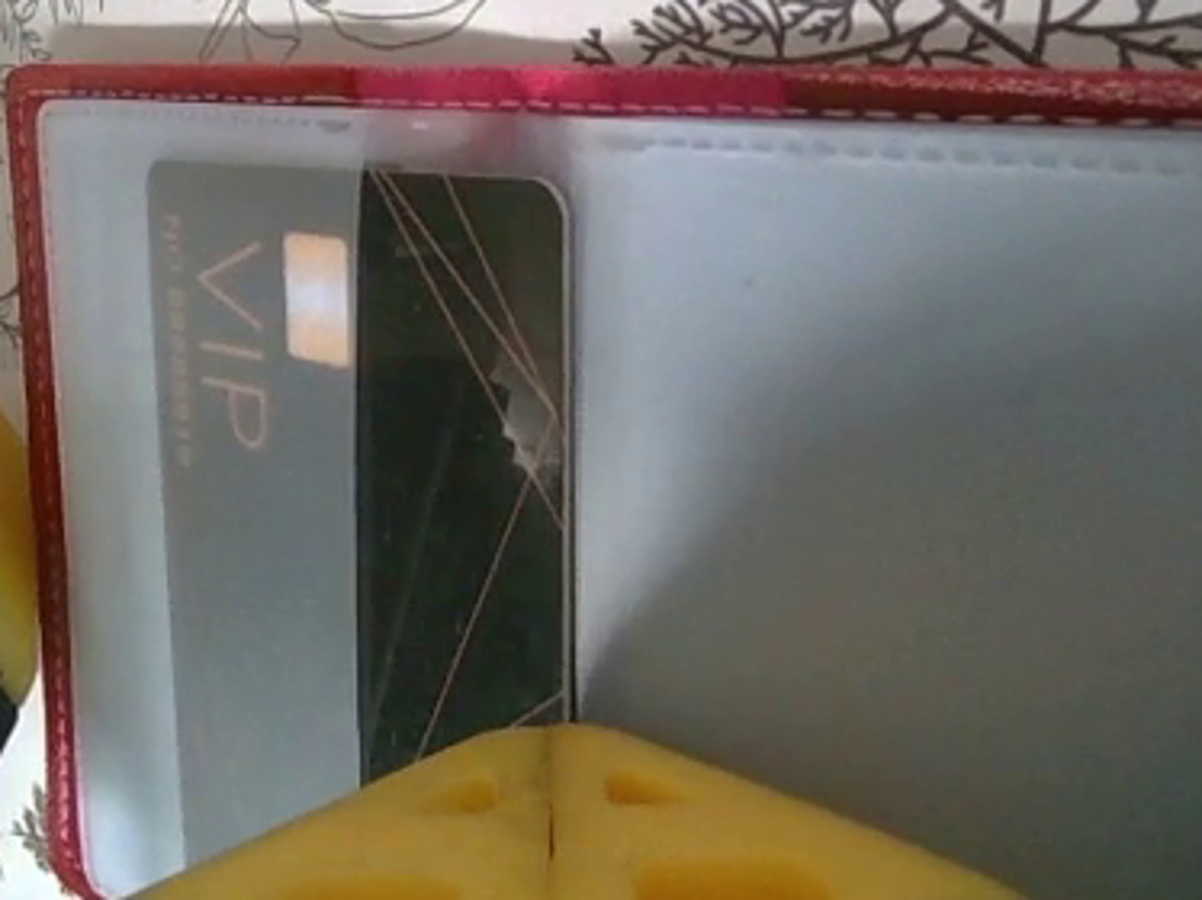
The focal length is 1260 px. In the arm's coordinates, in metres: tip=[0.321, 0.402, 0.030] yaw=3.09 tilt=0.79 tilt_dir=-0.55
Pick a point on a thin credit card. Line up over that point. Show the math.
Thin credit card: pixel (364, 323)
Spot straight below the gripper: (625, 743)
Gap right in the picture ≈ -0.026 m
Gap up in the picture ≈ 0.032 m
Picture right, in the arm's axes = (cos(yaw), sin(yaw)) = (cos(3.09), sin(3.09)) = (-0.999, 0.052)
Picture up, in the arm's axes = (-sin(yaw), cos(yaw)) = (-0.052, -0.999)
Move = gap right · picture right + gap up · picture up = -0.026 · (-0.999, 0.052) + 0.032 · (-0.052, -0.999) = (0.024, -0.033) m
Goal = tip + move = (0.321, 0.402) + (0.024, -0.033) = (0.345, 0.369) m
Length of the move = √(0.024² + (-0.033)²) = 0.041 m
Lined up already (within 0.02 m)? 0.041 ≥ 0.02, so no
